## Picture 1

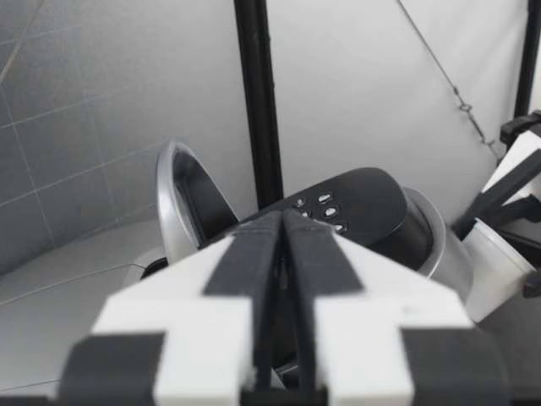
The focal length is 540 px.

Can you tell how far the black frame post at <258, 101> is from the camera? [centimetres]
47.5 cm.

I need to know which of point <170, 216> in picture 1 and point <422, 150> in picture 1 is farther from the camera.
Point <422, 150> in picture 1.

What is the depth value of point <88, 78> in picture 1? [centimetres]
37.2 cm.

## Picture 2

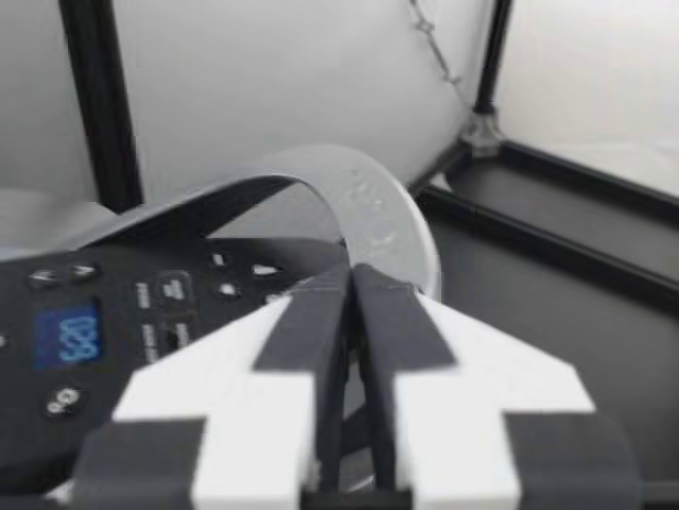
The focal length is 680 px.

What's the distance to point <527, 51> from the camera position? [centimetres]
85.4 cm.

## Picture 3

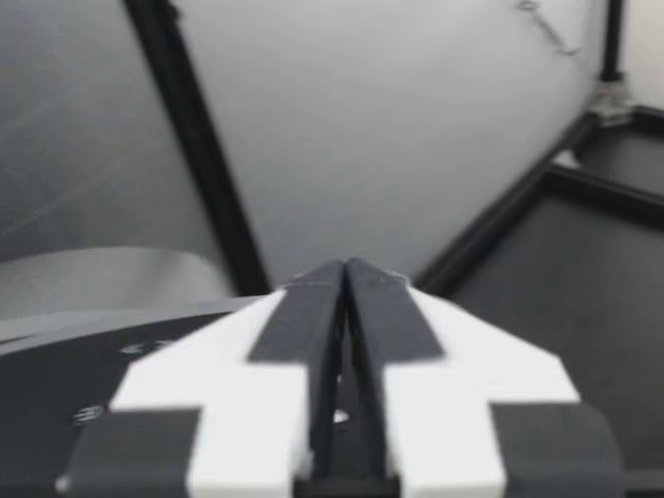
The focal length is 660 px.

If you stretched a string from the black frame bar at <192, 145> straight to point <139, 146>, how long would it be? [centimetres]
3.1 cm.

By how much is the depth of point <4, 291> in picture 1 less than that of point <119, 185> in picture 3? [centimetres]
5.9 cm.

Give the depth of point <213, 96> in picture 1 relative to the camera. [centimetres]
45.4 cm.

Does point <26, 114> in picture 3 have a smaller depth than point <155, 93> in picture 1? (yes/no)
Yes.

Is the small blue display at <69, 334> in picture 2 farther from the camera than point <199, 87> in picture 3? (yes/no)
No.

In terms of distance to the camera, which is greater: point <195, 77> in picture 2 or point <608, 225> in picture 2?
Point <608, 225> in picture 2.

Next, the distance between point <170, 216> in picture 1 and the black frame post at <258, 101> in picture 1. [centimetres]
26.7 cm.

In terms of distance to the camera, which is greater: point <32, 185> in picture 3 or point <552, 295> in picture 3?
Point <552, 295> in picture 3.

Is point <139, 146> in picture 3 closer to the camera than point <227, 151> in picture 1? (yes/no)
Yes.

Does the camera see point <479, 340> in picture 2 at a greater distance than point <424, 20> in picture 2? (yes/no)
No.

